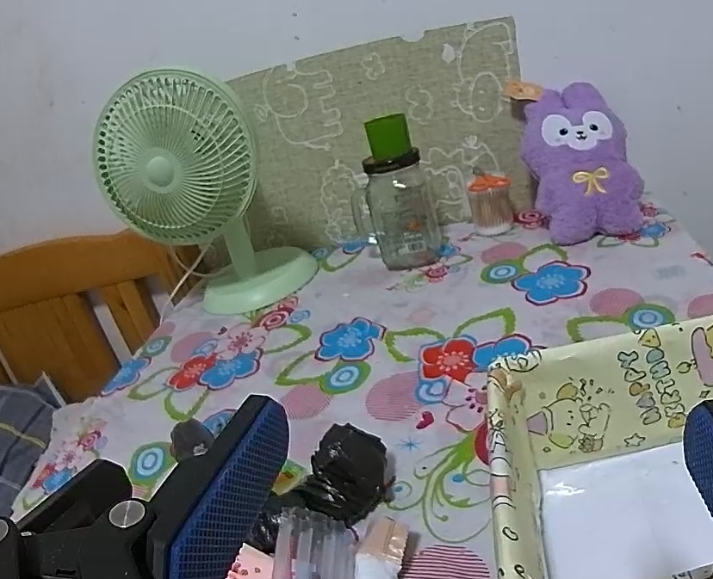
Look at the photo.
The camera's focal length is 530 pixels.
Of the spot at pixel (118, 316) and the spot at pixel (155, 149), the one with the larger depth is the spot at pixel (118, 316).
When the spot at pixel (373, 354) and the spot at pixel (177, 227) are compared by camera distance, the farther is the spot at pixel (177, 227).
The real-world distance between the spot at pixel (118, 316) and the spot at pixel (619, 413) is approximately 90.9 cm.
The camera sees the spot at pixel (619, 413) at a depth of 27.0 cm.
